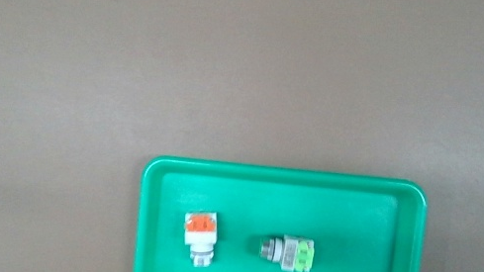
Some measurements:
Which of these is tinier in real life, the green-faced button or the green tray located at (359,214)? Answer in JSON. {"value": "green-faced button"}
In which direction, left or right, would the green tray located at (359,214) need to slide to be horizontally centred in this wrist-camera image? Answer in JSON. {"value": "left"}
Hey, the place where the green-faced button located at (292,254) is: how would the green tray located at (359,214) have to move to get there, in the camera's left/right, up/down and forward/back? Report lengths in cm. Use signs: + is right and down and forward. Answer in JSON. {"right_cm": -8.8, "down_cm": 4.5, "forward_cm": -2.3}
